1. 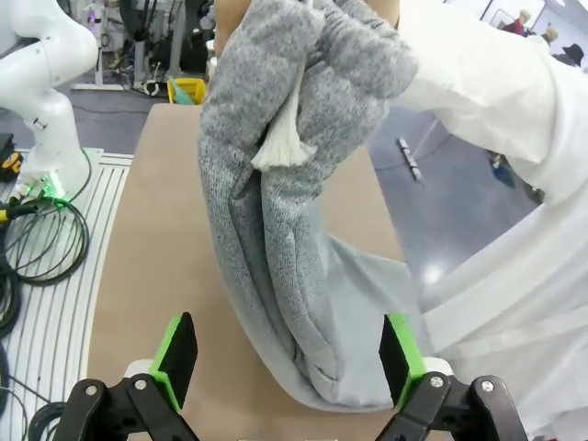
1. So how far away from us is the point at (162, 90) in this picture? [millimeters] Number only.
2111
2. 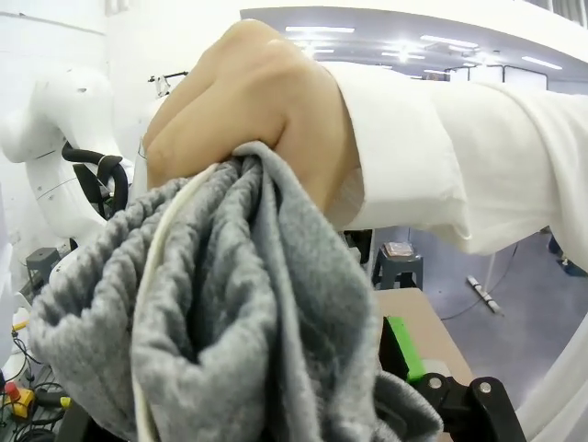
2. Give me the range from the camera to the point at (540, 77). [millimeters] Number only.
3989
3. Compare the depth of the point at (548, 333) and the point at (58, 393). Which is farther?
point at (548, 333)
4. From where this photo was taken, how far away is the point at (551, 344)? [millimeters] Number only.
1619
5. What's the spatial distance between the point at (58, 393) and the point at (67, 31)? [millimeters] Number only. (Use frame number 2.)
3612
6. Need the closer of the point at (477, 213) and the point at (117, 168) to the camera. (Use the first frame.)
point at (117, 168)
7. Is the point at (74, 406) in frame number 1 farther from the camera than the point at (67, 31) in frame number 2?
no
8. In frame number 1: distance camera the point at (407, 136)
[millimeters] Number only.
2751
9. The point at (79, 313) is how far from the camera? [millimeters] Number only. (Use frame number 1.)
558
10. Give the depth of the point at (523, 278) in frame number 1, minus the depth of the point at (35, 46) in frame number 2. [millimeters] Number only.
-1625
